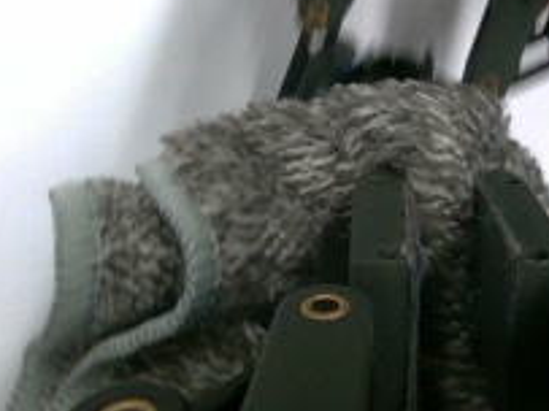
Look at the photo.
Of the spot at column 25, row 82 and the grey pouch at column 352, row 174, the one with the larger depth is the spot at column 25, row 82.
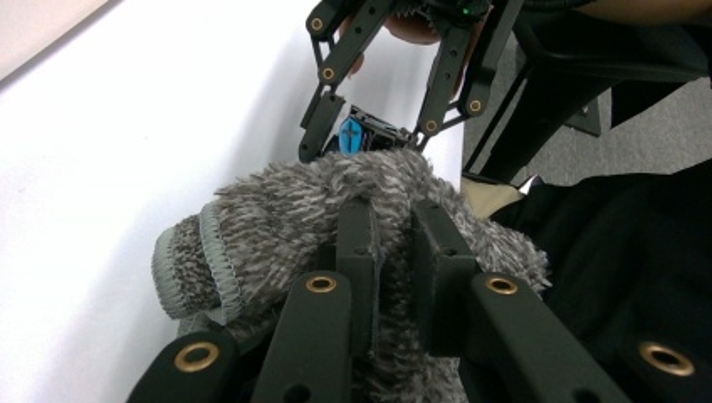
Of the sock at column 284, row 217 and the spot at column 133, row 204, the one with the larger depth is the spot at column 133, row 204.
